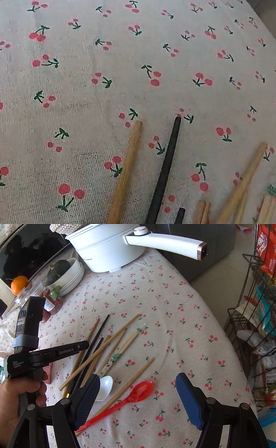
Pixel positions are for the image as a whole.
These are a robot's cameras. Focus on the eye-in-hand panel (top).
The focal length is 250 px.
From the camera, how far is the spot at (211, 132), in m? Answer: Looks like 0.170 metres.
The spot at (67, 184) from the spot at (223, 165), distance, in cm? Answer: 10.2 centimetres or so.
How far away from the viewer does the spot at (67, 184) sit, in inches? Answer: The camera is 4.9 inches from the spot at (67, 184).
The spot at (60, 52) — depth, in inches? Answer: 6.6 inches or so.
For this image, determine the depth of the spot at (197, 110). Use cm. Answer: About 17.5 centimetres.
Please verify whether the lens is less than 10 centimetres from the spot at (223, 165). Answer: no
